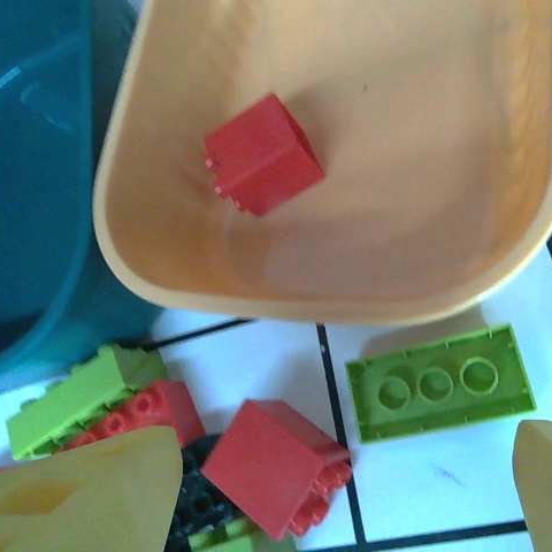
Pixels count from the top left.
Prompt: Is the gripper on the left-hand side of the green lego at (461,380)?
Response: Yes

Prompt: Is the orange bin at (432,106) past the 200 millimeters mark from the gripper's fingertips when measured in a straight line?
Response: No

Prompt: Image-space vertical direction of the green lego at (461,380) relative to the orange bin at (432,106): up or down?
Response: Down

